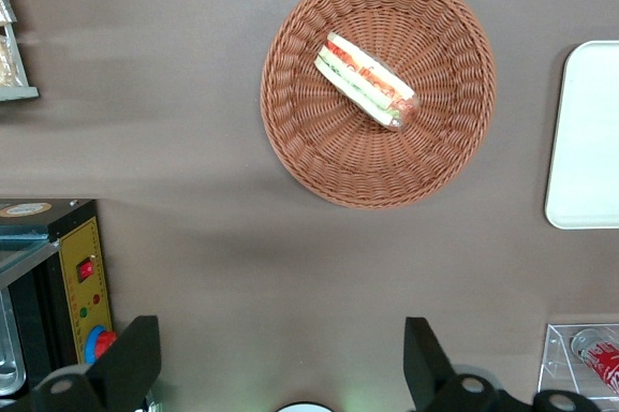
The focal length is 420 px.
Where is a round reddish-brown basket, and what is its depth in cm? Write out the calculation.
Position in the image: (293, 132)
Edge pixels: (288, 14), (465, 162)
Size in the image = √((465 - 288)² + (162 - 14)²) = 231 px
Real size ≈ 29.1 cm
Depth = focal length × real size / size in the image = 420 × 29.1 / 231 = 52.9 cm
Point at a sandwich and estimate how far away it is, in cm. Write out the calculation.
Position in the image: (366, 81)
Edge pixels: (350, 99), (379, 63)
Size in the image = √((379 - 350)² + (99 - 63)²) = 46 px
Real size ≈ 5.2 cm
Depth = focal length × real size / size in the image = 420 × 5.2 / 46 = 47.5 cm
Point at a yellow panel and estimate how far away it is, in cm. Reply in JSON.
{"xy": [72, 270], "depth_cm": 53.7}
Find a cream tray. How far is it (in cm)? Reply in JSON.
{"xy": [603, 132], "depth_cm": 58.5}
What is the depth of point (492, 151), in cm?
59.6
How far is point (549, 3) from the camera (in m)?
0.545
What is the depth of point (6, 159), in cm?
59.2
